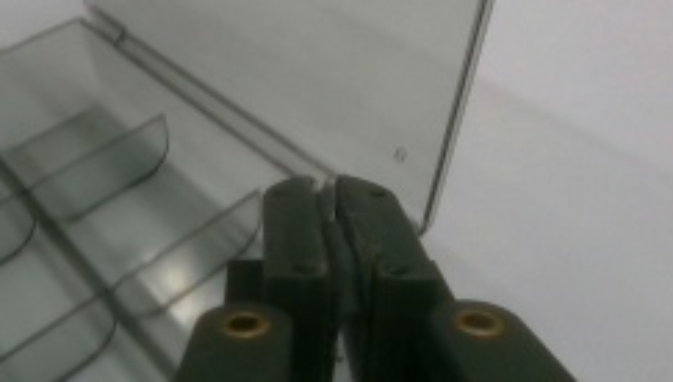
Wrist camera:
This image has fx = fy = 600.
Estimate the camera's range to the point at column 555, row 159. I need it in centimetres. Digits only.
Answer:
25.5
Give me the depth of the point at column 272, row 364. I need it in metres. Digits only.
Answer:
0.061
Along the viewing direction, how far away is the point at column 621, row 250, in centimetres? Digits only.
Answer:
22.3
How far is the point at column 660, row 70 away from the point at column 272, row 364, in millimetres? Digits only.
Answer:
292
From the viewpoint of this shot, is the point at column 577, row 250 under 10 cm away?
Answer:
no
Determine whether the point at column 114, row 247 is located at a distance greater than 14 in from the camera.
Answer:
no
